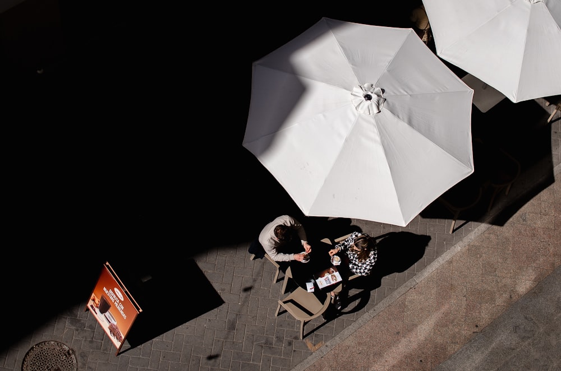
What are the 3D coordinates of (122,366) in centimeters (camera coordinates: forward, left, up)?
(788, 262, -299)

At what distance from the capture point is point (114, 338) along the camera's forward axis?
7.50 meters

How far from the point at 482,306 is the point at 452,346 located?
0.92 meters

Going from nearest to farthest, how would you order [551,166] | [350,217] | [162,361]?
[350,217]
[162,361]
[551,166]

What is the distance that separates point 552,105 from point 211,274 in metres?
7.60

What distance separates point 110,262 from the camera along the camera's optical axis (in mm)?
7973

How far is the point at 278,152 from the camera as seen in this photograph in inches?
259

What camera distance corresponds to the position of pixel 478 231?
9000 mm

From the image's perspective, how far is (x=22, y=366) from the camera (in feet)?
25.5

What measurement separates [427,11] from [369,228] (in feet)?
12.7

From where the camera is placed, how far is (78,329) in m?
7.98

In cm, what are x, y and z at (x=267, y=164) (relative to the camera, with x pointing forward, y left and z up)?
(662, 18, 29)

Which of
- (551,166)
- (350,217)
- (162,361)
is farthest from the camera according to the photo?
(551,166)

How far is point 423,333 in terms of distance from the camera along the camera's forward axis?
8.43 meters

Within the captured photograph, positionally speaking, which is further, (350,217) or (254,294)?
(254,294)

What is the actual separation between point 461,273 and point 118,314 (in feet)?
19.7

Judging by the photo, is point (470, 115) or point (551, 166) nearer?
point (470, 115)

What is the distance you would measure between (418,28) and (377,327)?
5847mm

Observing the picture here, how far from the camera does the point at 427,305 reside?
8.55m

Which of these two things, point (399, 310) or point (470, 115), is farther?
point (399, 310)

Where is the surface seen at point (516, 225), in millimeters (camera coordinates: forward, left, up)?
(9109, -4515, -757)

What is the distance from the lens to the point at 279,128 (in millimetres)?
6574

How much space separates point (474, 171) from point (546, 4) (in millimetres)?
3008
